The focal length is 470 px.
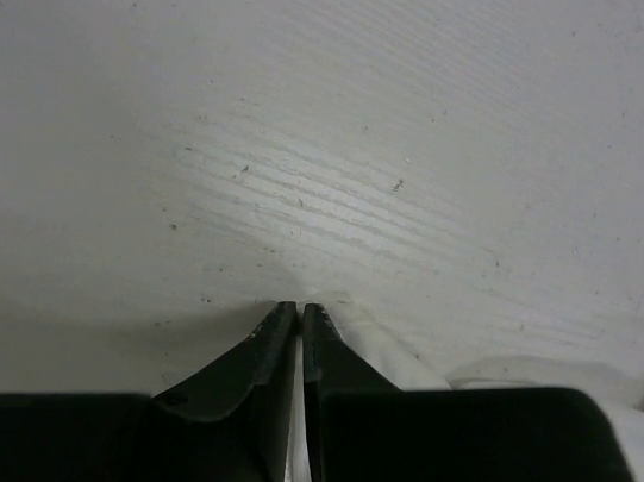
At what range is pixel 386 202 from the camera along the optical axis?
6.52 inches

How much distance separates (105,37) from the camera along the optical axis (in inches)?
5.11

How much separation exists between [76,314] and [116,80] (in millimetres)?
67

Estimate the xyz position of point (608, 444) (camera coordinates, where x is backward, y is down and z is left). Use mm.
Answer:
(-31, 14, -20)

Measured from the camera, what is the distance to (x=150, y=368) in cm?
13.7

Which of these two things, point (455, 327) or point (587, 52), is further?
point (587, 52)

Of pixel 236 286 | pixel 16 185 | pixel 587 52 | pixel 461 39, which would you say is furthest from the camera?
pixel 587 52

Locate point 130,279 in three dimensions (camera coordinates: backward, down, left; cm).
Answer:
(-13.4, 1.1, 5.6)

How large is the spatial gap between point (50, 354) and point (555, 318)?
0.191 meters

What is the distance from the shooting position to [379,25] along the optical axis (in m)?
0.162

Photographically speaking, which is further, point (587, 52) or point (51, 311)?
point (587, 52)

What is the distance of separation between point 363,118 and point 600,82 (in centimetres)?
11.8

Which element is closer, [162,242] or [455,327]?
[162,242]

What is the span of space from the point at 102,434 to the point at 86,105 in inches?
4.77

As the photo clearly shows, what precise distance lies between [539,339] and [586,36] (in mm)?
130

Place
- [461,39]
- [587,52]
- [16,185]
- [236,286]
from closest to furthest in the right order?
[16,185] → [236,286] → [461,39] → [587,52]

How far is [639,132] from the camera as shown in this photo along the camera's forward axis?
0.706ft

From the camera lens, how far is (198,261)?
0.463ft

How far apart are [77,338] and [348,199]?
0.094 m

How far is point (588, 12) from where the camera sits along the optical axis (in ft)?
0.656

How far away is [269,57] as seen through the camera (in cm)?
14.8

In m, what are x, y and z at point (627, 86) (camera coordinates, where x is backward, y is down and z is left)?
(-0.211, -0.069, -0.136)

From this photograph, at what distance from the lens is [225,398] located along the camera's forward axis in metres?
0.073
